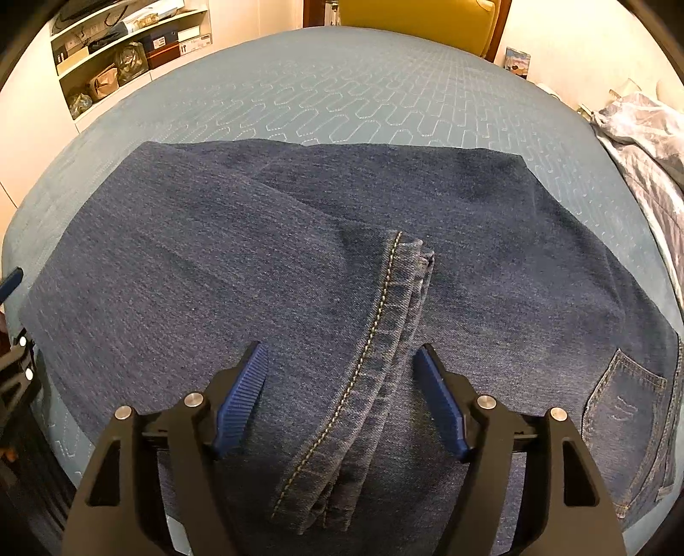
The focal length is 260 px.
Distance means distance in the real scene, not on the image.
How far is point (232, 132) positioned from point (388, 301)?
23.7cm

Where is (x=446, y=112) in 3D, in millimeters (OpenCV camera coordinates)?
(138, -236, 288)

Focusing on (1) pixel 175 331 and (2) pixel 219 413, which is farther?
(1) pixel 175 331

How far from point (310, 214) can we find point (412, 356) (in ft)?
0.282

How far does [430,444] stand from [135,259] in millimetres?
173

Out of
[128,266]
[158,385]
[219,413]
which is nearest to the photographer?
[219,413]

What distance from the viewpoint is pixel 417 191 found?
0.496 feet

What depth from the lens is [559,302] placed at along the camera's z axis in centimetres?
12.7

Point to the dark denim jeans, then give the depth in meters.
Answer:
(240, 274), 0.118 meters

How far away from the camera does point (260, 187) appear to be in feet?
0.457

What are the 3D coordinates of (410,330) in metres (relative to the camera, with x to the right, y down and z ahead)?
(0.028, 0.020, 0.111)

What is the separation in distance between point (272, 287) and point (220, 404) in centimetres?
6.2

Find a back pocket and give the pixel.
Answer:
[620,411]

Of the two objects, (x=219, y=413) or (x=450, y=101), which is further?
(x=450, y=101)

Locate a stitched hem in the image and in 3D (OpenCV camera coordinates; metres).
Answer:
[376, 342], at (0.013, 0.023, 0.106)

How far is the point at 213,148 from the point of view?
166 millimetres

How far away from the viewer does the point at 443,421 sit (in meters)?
0.072

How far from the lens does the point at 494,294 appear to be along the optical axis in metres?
0.124

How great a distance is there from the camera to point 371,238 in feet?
0.412

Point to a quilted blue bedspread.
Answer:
[342,99]

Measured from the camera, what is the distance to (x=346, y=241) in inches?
5.07
